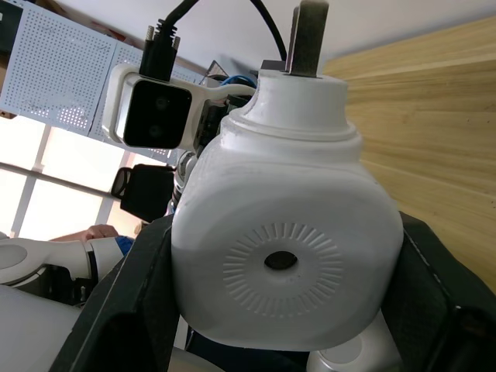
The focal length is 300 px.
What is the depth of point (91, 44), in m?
1.14
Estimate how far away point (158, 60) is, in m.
0.19
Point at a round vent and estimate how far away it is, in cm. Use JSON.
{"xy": [280, 261], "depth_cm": 7.8}
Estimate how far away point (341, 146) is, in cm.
6.8
